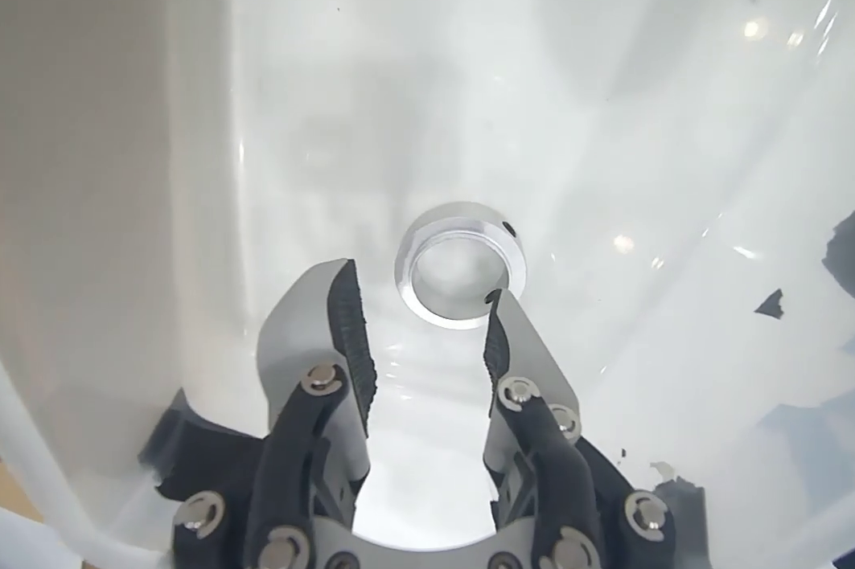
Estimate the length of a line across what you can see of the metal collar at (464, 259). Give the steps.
True size ≈ 5.1 cm
Edge pixels: (407, 304), (510, 225)
Apparent size = √((510 − 407)² + (304 − 225)²) = 130 px
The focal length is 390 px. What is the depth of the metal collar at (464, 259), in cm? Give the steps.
Distance from the camera = focal length × true size / apparent size = 390 × 5.1 / 130 = 15.3 cm
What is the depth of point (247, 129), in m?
0.133
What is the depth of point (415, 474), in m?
0.248
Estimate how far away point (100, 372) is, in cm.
12.8
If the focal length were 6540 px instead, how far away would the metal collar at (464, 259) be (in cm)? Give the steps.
Distance from the camera = focal length × true size / apparent size = 6540 × 5.1 / 130 = 256.6 cm
